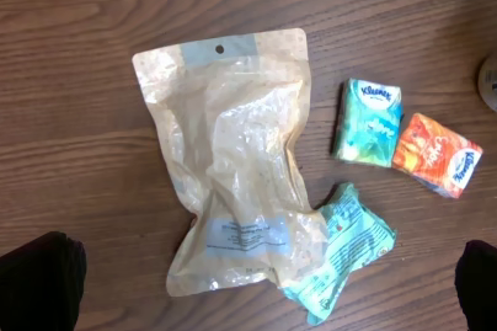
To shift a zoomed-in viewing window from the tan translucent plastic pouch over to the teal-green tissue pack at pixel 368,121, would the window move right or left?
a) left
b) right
b
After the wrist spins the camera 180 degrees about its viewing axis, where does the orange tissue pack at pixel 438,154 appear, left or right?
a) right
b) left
b
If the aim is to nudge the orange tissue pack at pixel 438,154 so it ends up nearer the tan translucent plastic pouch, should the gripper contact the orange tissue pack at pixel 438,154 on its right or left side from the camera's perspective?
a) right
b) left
a
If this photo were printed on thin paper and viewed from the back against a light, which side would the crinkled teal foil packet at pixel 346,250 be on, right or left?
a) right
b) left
b
